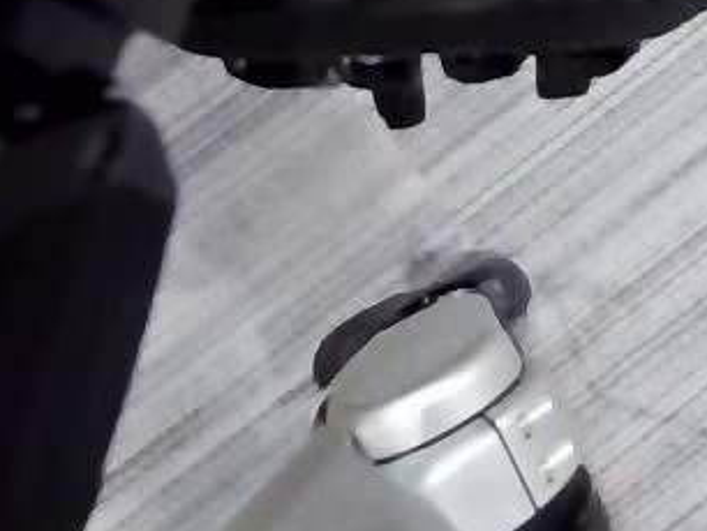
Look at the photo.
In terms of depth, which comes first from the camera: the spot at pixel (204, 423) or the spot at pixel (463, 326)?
spot at pixel (463, 326)
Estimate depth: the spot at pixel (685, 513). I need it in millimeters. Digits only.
582
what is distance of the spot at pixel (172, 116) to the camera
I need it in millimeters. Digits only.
653
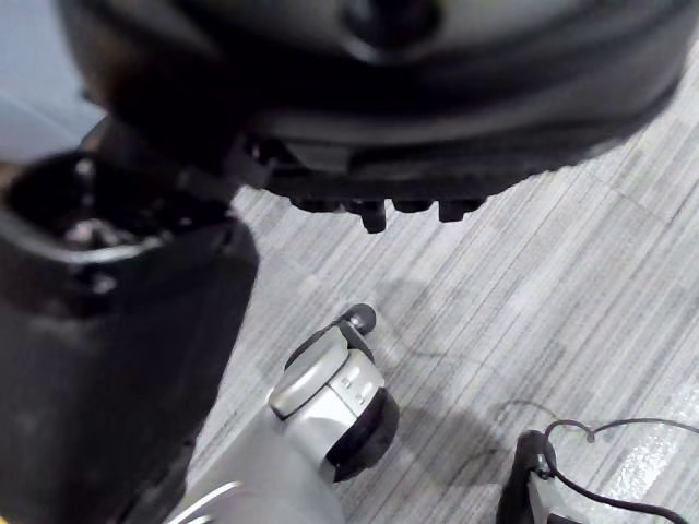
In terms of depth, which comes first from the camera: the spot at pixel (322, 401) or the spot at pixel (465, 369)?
spot at pixel (322, 401)
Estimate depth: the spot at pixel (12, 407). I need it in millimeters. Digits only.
81
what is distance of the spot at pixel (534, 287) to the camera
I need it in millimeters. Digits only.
615
